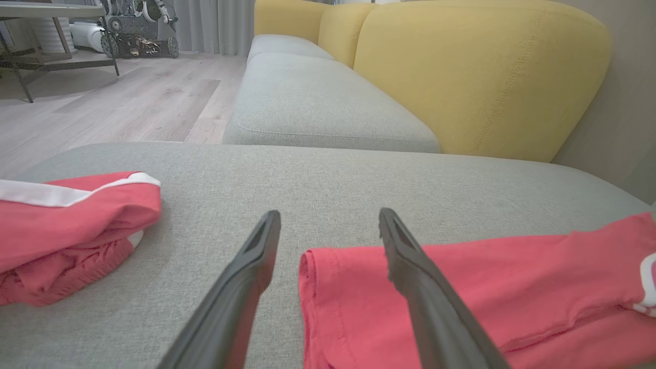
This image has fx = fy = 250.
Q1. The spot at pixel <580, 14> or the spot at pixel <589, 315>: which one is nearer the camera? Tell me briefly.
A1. That's the spot at pixel <589, 315>.

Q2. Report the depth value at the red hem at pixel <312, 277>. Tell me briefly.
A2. Maybe 0.182 m.

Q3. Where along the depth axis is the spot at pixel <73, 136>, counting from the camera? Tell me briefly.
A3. About 1.050 m from the camera.

